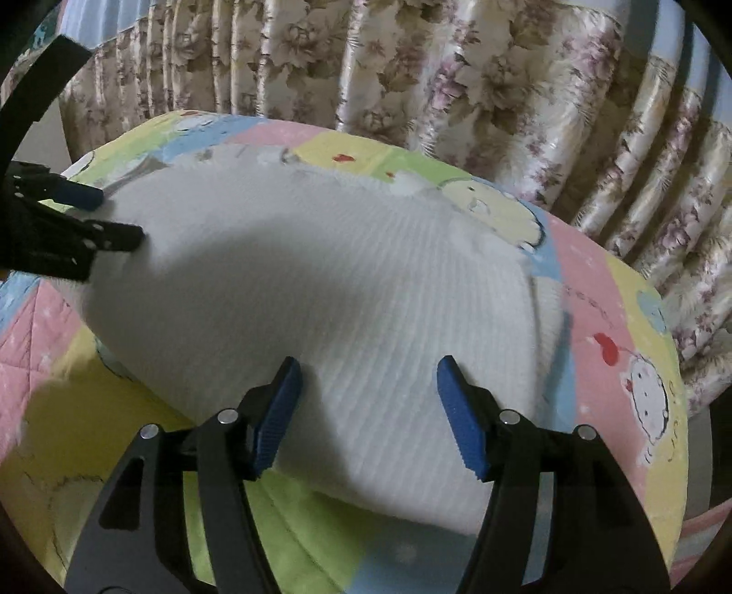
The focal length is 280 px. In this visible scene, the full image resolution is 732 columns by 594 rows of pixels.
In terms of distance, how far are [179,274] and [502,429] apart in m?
0.17

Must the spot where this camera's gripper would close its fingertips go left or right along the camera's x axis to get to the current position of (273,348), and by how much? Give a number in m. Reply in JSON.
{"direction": "left", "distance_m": 0.043}

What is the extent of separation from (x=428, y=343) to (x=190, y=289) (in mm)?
130

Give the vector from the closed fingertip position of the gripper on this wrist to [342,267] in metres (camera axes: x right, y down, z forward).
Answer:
(-0.015, -0.050, 0.031)

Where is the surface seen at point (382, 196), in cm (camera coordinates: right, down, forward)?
(1.4, -8.4, 23.9)

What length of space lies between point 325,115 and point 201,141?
0.42 m

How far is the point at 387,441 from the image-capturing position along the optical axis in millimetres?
99

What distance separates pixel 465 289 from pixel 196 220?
18.7 centimetres

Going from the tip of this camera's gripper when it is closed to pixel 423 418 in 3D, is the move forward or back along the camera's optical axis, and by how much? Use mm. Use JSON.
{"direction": "back", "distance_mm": 22}

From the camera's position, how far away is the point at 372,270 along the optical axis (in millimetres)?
162

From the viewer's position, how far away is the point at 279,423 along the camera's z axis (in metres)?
0.08

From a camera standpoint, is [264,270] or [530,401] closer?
[530,401]

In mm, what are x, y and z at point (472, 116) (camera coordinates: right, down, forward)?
(199, -330, 430)

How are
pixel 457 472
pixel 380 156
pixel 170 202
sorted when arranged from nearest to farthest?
pixel 457 472 < pixel 170 202 < pixel 380 156

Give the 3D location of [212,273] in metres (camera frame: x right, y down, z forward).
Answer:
(-0.088, -0.011, 0.144)

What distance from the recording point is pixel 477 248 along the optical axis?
0.19m

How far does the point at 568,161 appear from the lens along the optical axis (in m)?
0.38

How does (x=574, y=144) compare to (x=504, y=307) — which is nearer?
(x=504, y=307)

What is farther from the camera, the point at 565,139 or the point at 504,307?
the point at 565,139

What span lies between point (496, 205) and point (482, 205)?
24 millimetres

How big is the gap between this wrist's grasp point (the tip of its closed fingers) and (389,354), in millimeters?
13

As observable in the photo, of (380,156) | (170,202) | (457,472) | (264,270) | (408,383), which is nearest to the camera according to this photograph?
(457,472)

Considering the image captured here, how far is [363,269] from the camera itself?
0.529 ft

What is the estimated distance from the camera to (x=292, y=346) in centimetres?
12.4

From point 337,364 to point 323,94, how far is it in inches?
28.23

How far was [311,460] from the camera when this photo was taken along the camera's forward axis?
0.09 meters

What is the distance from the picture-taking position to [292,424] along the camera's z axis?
0.329ft
